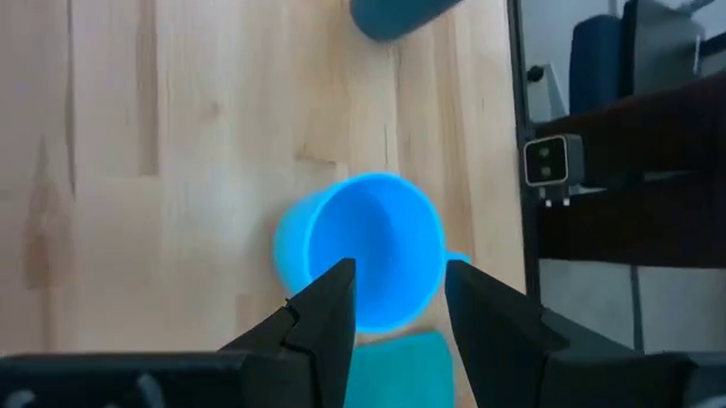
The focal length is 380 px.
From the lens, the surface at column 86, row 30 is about 22.5 centimetres away.
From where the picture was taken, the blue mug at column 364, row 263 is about 26.8 centimetres away.
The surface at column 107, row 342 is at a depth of 21.9 centimetres.
